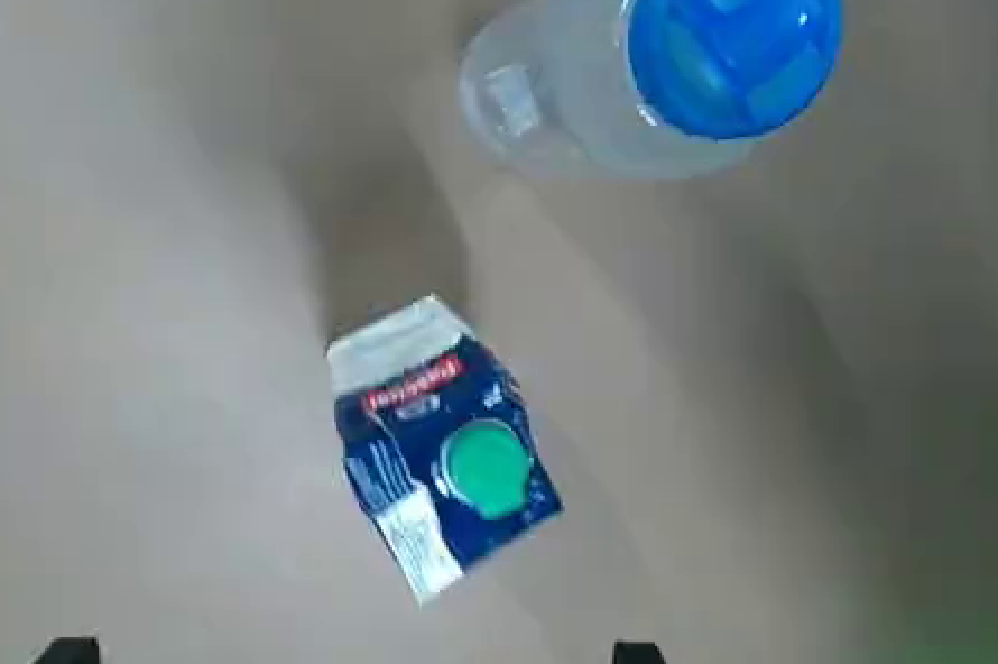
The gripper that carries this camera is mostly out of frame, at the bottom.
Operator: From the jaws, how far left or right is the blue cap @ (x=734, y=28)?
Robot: 102 millimeters to the right
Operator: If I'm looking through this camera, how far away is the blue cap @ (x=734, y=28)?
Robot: ~253 millimeters
